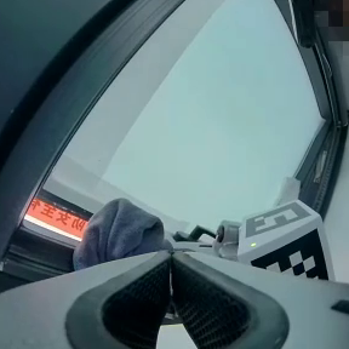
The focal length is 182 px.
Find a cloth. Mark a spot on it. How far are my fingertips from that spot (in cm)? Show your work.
Where the fingertips would meet: at (181, 247), depth ≈ 11.0 cm
Cloth: at (120, 231), depth ≈ 17.7 cm
Forward = object depth - fingertip depth = 17.7 - 11.0 = 6.7 cm
Right of the fingertips ≈ -5.7 cm
Down from the fingertips ≈ 1.6 cm
Straight-line distance = √(forward² + right² + down²) = √(6.7² + (-5.7)² + 1.6²) = 8.9 cm
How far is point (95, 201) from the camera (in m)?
0.347
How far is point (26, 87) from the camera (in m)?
0.091
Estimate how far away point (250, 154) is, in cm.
52.4
